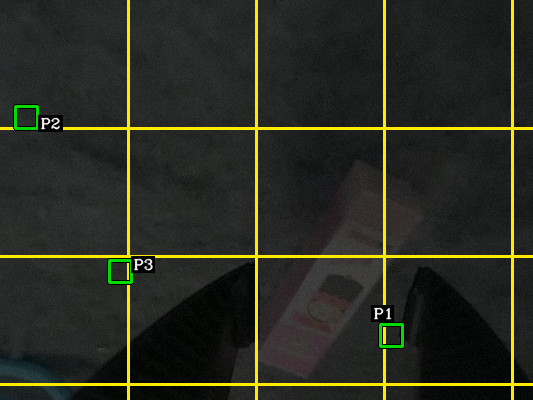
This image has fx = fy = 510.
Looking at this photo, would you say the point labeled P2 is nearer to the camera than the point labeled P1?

yes

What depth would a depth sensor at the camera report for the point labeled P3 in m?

Looks like 0.149 meters.

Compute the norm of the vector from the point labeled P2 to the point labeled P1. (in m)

About 0.114 meters apart.

